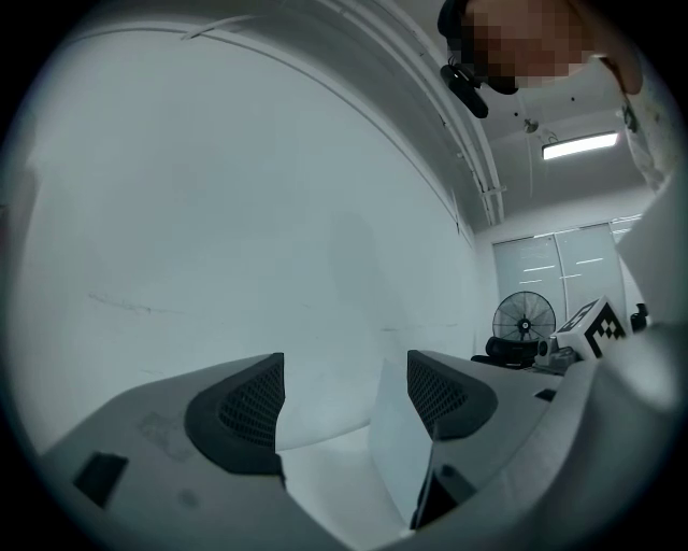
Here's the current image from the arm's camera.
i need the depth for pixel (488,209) 181.2 centimetres
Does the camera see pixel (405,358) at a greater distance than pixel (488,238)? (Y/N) N
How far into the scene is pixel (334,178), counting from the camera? 50.7 centimetres
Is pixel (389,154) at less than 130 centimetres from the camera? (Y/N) Y
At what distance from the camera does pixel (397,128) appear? 107.6 centimetres
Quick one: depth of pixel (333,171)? 50.8 centimetres
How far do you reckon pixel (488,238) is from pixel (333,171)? 291.0 centimetres
